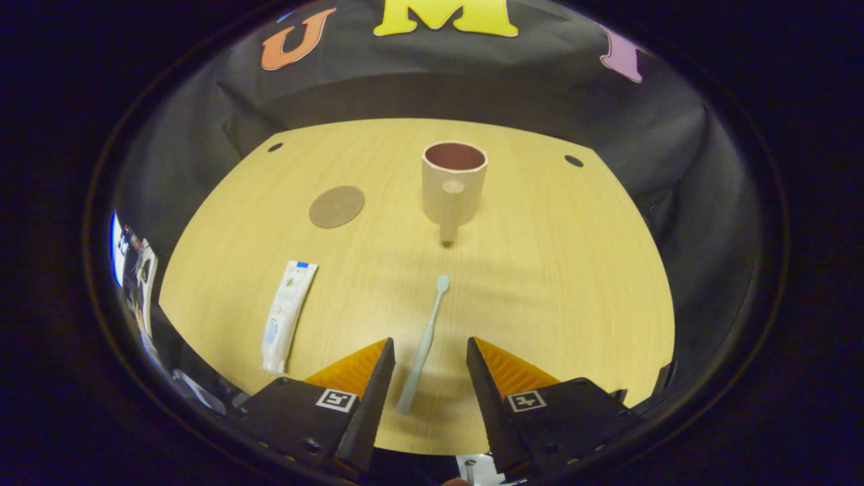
I'm wondering whether the cup is less wide than 0.033 m.
no
How far into the scene is the toothpaste, counting from the camera? Use m. Just the number.
0.221
